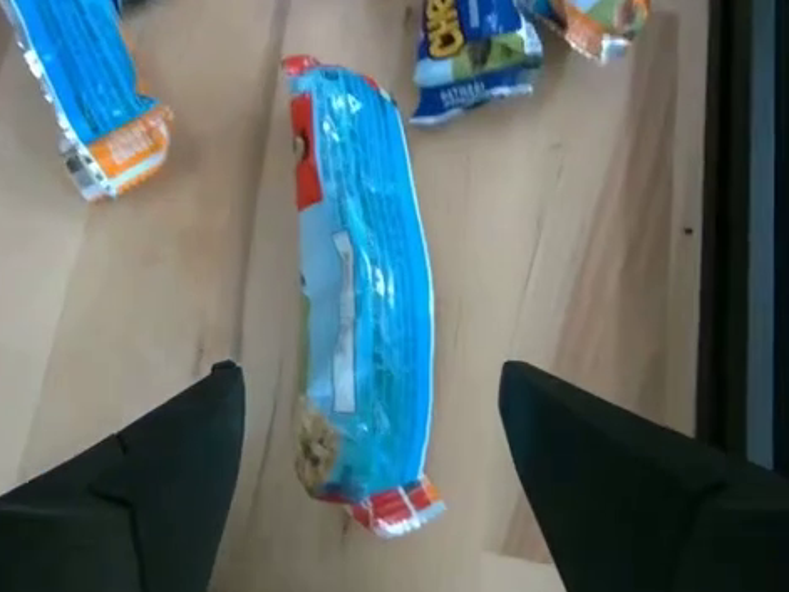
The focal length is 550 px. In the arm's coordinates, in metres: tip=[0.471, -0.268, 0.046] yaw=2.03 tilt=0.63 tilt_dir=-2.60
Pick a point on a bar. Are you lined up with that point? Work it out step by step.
Bar: at (362, 302)
Spot straight below the gripper: (382, 400)
Error right in the image ~ -0.004 m
Error up in the image ~ 0.023 m
Image right, in the arm's axes = (cos(yaw), sin(yaw)) = (cos(2.03), sin(2.03)) = (-0.443, 0.896)
Image up, in the arm's axes = (-sin(yaw), cos(yaw)) = (-0.896, -0.443)
Move = error right * image right + error up * image up = -0.004 * (-0.443, 0.896) + 0.023 * (-0.896, -0.443) = (-0.019, -0.014) m
Target = tip + move = (0.471, -0.268) + (-0.019, -0.014) = (0.452, -0.282) m
Length of the move = sqrt((-0.019)**2 + (-0.014)**2) = 0.024 m
Lined up (within 0.02 m)? 0.024 >= 0.02, so no
